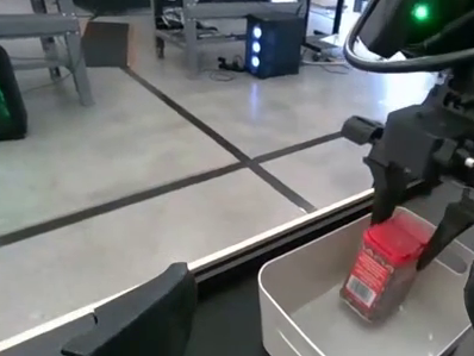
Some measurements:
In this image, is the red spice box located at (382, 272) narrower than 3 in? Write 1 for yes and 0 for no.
1
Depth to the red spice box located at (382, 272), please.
The red spice box located at (382, 272) sits about 33.4 cm away.
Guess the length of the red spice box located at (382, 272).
I'd put the red spice box located at (382, 272) at 11.0 cm.
